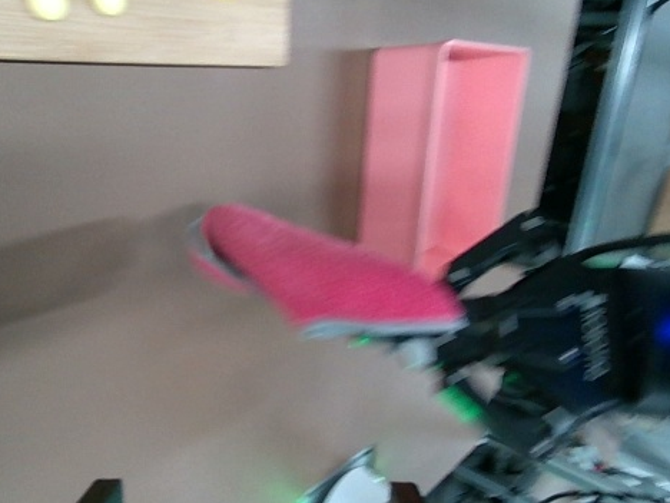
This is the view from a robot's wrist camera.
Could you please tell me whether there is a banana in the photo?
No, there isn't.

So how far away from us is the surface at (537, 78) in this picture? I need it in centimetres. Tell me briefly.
118.3 cm or so.

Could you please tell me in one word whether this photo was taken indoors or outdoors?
Indoors

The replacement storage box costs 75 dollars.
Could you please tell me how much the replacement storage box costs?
The replacement storage box costs 75 dollars.

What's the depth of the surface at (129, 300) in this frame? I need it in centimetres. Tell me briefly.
50.9 cm from the camera.

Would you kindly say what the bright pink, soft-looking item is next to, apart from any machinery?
An open pink box

